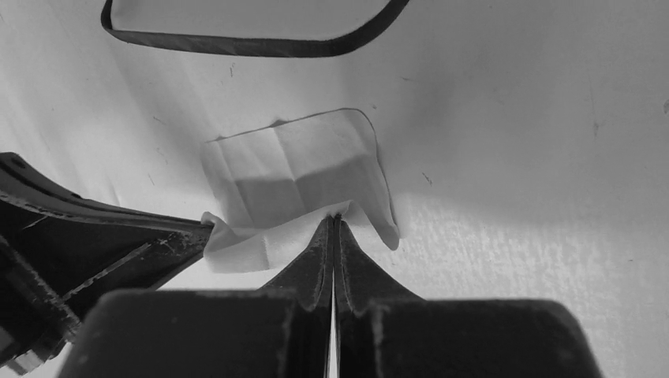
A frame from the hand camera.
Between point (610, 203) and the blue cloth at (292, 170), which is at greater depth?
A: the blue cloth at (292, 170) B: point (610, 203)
A
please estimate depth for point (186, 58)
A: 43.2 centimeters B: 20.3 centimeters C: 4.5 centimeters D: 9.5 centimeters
B
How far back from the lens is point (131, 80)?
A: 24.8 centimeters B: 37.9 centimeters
A
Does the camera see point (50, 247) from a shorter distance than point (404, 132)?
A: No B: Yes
A
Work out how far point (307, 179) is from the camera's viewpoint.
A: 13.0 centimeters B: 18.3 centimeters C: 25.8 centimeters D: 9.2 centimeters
B
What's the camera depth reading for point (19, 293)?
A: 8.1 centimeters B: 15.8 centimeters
B
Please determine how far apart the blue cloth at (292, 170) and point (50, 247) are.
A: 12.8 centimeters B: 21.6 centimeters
A
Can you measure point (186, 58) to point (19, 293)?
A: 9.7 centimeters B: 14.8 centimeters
B
